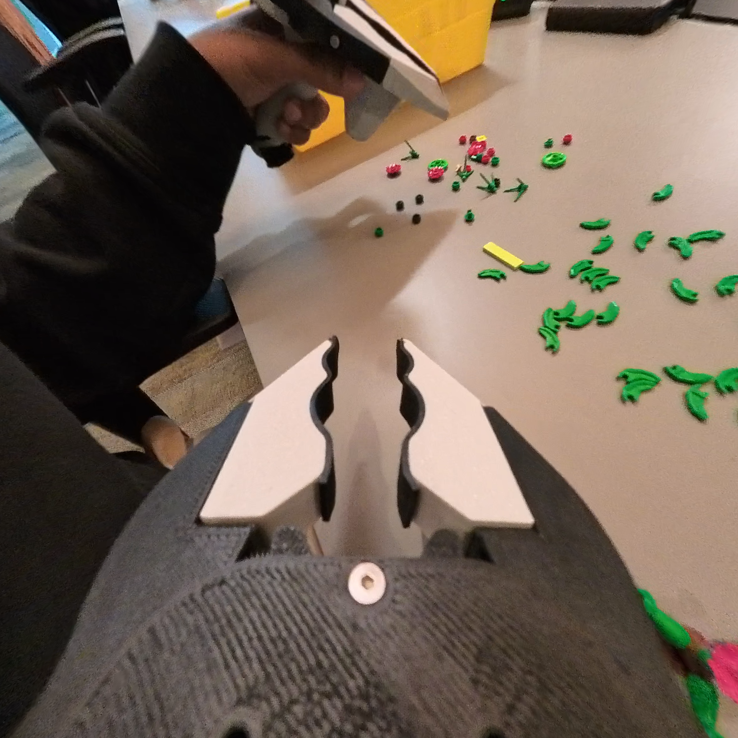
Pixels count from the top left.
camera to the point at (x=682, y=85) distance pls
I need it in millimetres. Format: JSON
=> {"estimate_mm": 289}
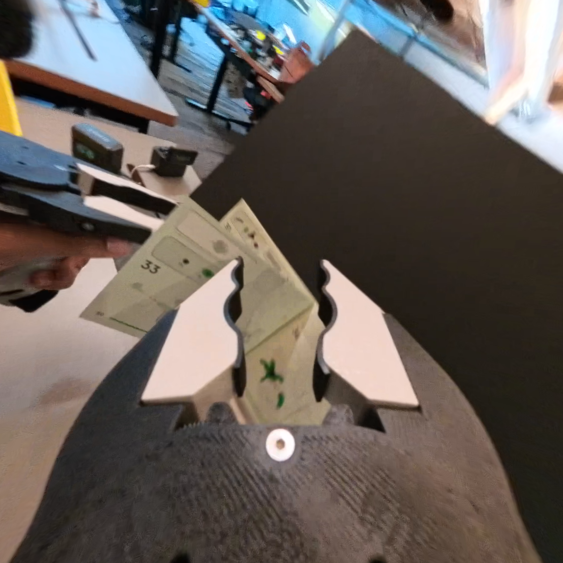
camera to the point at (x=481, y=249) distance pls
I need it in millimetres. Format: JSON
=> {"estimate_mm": 165}
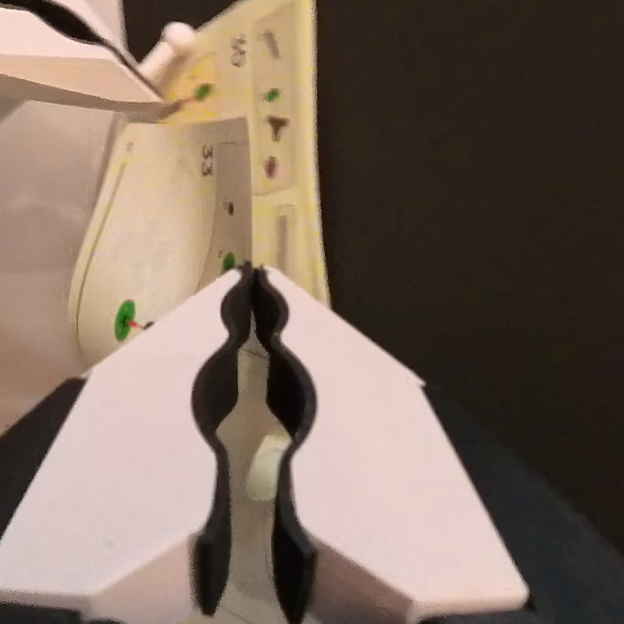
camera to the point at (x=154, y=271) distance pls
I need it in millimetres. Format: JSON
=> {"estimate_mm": 212}
